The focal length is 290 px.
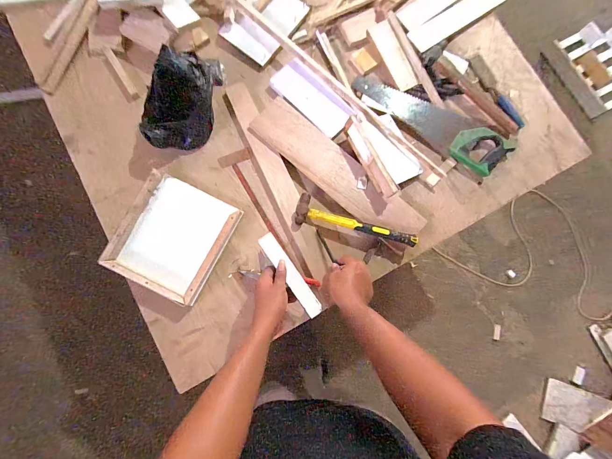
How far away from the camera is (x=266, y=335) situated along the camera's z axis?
50.0 centimetres

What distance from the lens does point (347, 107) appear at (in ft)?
2.373

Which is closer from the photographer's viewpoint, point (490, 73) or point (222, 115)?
point (222, 115)

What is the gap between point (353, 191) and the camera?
69.7 cm

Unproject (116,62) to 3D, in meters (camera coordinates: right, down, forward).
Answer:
(-0.463, -0.406, 0.709)

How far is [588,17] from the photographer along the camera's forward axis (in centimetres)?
147.5

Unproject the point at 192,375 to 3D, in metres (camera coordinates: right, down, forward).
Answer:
(-0.243, 0.311, 0.621)

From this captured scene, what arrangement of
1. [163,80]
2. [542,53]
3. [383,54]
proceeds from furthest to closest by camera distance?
[542,53] > [383,54] > [163,80]

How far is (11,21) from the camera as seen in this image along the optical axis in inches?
27.52

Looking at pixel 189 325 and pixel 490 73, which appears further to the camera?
pixel 490 73

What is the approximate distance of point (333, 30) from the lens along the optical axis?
765 millimetres

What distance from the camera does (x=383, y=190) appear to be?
66.6 centimetres

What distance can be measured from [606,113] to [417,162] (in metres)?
1.716

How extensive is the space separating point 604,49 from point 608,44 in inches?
2.00

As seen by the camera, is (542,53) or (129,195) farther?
(542,53)

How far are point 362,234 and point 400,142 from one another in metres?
0.242

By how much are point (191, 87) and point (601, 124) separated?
2172 mm

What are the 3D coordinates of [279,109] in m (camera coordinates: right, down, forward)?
(-0.065, -0.297, 0.721)

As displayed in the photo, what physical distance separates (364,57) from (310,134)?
0.857 feet

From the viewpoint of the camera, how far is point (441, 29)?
30.21 inches

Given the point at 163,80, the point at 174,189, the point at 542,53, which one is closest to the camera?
the point at 163,80

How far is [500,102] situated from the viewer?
0.755 m

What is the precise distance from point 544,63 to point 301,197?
1.808 meters
